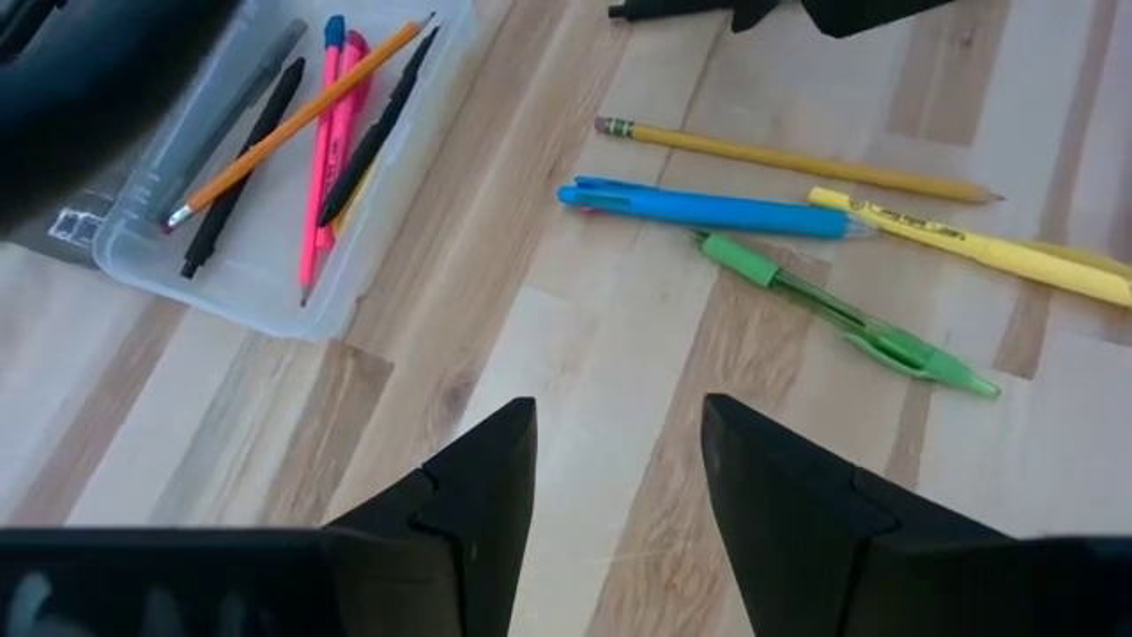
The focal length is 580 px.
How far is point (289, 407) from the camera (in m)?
0.287
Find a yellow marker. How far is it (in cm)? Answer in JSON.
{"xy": [1055, 266], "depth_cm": 23.5}
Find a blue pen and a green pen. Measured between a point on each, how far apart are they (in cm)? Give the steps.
Blue pen: at (634, 200), depth ≈ 27.5 cm
Green pen: at (897, 351), depth ≈ 23.8 cm
Difference across the image ≈ 12.7 cm
Depth difference = 27.5 - 23.8 = 3.7 cm
Straight-line distance = sqrt(difference across the image^2 + depth difference^2) = sqrt(12.7^2 + 3.7^2) = 13.2 cm
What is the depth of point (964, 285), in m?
0.247
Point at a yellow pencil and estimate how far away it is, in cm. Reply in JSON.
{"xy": [835, 168], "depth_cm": 26.9}
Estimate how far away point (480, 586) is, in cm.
6.8
